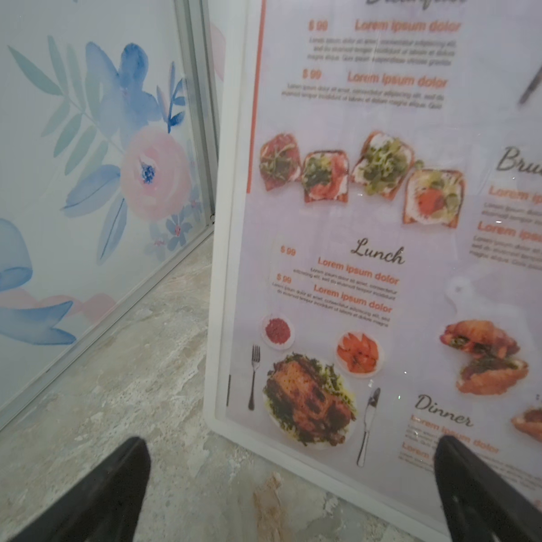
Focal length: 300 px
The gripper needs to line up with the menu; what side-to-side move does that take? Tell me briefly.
Best guess: 7.9 cm to the right.
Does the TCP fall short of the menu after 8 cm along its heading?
No.
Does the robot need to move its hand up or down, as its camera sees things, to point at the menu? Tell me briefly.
Go up to aim at the menu.
